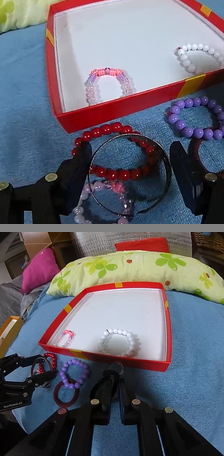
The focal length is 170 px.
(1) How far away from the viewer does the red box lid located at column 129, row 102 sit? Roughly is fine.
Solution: 139 millimeters
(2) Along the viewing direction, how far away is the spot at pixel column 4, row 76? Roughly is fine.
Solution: 211 millimeters
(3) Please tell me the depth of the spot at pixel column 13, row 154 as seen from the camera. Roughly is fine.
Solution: 147 millimeters
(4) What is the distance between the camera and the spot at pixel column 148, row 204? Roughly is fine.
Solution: 117 millimeters
